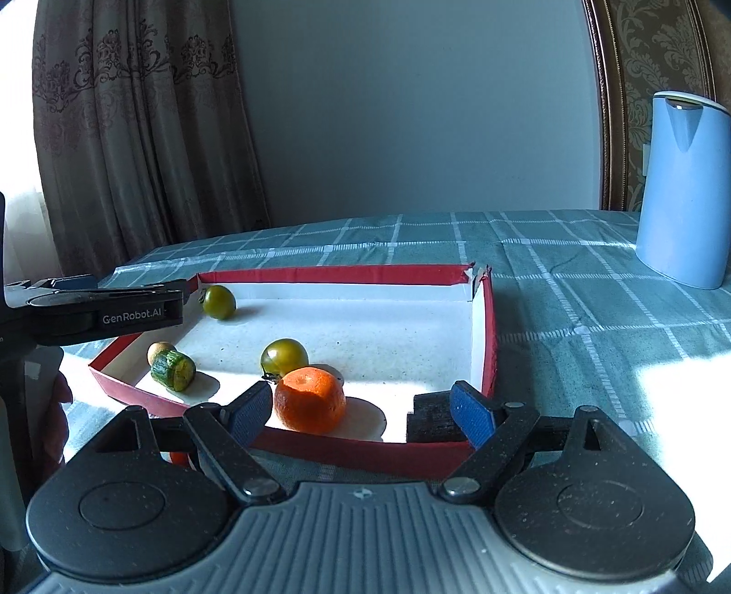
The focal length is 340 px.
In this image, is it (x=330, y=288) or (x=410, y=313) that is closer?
(x=410, y=313)

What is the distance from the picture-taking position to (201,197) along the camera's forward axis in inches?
43.88

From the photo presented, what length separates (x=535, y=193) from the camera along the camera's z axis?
35.76 inches

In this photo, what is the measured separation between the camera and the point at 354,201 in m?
1.190

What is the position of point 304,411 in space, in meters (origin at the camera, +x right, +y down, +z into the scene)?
(-0.032, 0.060, 0.184)

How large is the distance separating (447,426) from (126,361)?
29.8 centimetres

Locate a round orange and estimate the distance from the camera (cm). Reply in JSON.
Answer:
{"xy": [309, 399], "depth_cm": 18.7}

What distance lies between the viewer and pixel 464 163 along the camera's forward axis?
96.2 centimetres

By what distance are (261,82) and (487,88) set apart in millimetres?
834

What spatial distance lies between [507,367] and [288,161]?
1215mm

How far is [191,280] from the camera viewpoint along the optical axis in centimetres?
37.0

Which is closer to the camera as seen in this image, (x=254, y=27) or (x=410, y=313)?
(x=410, y=313)

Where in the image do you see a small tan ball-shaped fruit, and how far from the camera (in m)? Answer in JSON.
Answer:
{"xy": [158, 351], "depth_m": 0.258}

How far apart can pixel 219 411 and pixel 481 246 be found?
396mm

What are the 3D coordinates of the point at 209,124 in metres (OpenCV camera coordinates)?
(-0.558, -0.659, 1.035)

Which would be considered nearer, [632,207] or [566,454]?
[566,454]

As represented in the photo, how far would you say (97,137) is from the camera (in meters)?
0.664

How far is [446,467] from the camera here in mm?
150

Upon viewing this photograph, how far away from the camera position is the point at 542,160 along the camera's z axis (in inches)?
33.33

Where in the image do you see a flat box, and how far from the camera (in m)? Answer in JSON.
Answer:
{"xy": [489, 338], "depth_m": 0.212}
